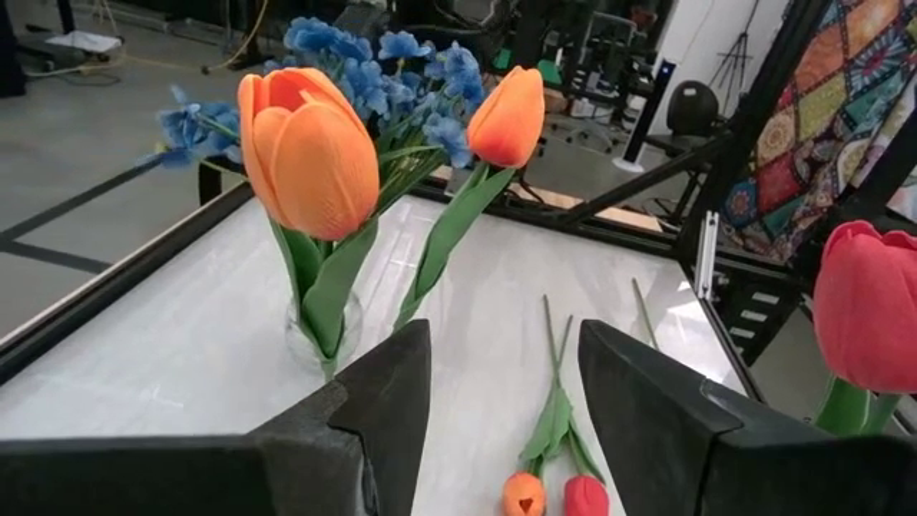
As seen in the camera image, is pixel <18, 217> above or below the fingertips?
above
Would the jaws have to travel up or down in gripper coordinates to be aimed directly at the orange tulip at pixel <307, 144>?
up
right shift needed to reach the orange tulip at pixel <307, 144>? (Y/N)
N
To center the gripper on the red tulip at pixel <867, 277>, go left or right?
right
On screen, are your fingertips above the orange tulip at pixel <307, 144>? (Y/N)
N
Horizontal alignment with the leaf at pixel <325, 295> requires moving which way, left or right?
left
